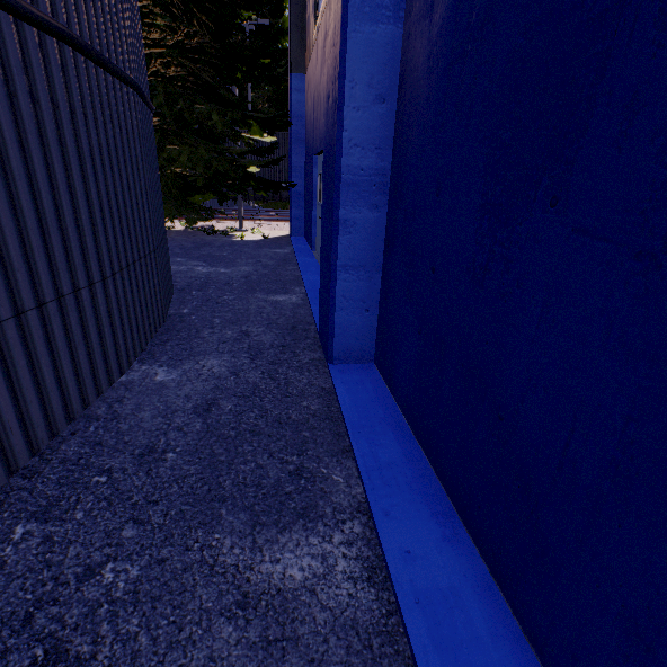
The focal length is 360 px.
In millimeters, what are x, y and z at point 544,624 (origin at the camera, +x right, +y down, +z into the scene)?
(846, 1163, 1473)

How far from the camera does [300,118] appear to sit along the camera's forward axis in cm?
1158

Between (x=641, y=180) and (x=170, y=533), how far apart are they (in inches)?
101

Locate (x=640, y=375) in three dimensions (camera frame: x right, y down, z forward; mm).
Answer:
(890, 121, 1044)

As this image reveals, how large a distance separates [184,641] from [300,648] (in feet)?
1.62

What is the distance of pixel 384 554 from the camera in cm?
192

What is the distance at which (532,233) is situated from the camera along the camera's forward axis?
57.4 inches

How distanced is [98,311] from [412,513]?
298 centimetres

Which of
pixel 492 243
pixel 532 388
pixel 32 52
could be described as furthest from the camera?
pixel 32 52

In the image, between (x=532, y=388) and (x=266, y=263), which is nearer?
(x=532, y=388)

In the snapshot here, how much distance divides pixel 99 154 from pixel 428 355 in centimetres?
326

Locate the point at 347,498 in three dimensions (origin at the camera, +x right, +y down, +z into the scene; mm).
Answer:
(89, 1037, 2305)

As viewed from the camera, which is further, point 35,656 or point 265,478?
point 265,478

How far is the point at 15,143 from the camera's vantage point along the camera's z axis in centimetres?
224

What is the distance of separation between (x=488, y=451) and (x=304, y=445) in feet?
4.52

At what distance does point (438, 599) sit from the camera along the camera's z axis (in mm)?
1725

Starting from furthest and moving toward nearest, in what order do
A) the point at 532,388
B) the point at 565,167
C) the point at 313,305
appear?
the point at 313,305, the point at 532,388, the point at 565,167

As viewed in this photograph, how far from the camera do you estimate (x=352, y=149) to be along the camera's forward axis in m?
3.09

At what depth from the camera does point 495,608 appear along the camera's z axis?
170 centimetres

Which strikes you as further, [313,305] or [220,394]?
[313,305]

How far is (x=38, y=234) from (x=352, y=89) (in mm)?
2588

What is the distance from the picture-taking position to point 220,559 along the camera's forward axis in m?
1.91

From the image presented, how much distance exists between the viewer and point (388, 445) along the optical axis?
8.89 feet
